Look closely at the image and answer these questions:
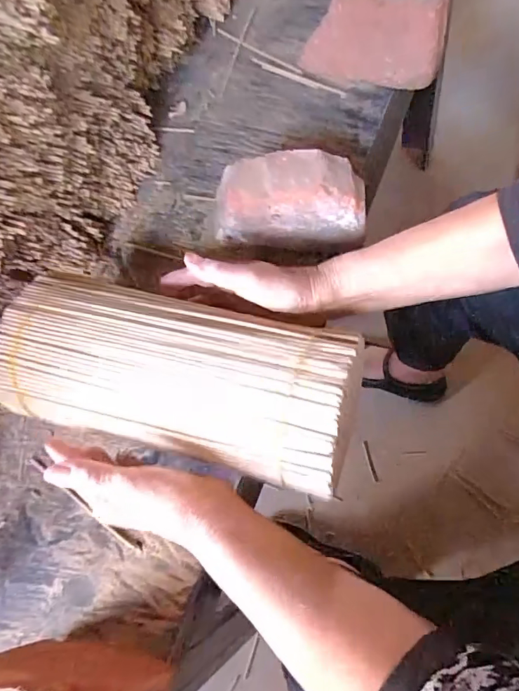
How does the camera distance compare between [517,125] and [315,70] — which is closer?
[315,70]

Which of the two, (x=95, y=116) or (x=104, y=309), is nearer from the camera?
(x=104, y=309)

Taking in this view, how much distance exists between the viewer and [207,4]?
685 mm

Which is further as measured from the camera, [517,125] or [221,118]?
[517,125]

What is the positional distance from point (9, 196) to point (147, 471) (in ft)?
1.077

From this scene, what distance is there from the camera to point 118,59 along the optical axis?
1.921 feet

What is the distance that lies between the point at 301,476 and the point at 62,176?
42.4cm

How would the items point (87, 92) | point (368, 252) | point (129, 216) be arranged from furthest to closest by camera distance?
point (129, 216), point (87, 92), point (368, 252)

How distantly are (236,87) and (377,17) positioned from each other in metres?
0.216

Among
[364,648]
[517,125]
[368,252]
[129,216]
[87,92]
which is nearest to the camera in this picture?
[364,648]

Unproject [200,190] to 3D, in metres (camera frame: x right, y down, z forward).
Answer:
(-0.067, -0.196, 0.607)

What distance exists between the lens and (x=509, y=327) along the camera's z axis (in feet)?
1.589

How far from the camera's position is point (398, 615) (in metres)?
0.326

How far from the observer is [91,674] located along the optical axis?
0.376 m

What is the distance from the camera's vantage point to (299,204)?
448 millimetres

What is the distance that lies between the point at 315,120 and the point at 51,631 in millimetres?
632

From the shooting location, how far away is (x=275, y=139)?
607 millimetres

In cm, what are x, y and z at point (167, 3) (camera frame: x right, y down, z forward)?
(-11.1, -44.4, 63.1)

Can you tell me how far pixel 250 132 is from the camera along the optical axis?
62.1 centimetres

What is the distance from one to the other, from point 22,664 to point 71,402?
0.644 ft

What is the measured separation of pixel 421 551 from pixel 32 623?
1.929 ft

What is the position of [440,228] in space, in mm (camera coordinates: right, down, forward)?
(166, -106, 401)

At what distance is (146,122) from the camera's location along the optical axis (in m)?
0.623
